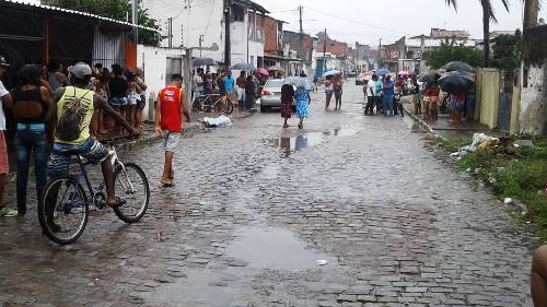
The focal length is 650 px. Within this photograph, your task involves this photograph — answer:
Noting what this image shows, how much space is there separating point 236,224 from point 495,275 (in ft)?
10.1

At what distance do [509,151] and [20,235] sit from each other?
32.1 ft

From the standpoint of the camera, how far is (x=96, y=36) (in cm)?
1781

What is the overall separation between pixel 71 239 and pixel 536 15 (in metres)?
16.8

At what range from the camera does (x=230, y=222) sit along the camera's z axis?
7.86 meters

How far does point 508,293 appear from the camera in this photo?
5.46 meters

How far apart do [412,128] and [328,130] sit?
148 inches

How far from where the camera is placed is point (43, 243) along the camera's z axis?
665 centimetres

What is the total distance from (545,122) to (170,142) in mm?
9613

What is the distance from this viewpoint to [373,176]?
11587mm

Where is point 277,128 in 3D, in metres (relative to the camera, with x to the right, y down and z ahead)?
(0.13, -0.83, 21.32)

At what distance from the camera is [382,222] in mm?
7997

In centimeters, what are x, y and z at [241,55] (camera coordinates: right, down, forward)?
(-245, -748, 4898)

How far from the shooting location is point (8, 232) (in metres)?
7.03

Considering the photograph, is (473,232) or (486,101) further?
(486,101)

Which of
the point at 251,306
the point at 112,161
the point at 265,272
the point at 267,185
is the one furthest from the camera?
the point at 267,185

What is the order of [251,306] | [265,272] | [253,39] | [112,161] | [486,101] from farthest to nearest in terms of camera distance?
[253,39] → [486,101] → [112,161] → [265,272] → [251,306]

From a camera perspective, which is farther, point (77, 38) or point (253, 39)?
point (253, 39)

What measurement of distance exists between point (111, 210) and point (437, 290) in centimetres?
448

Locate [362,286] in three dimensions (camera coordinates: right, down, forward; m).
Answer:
(0.76, 1.14, 5.57)

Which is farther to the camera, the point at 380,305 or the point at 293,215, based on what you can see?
the point at 293,215

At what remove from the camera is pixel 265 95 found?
3030 centimetres

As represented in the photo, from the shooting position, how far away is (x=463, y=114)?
80.2 ft
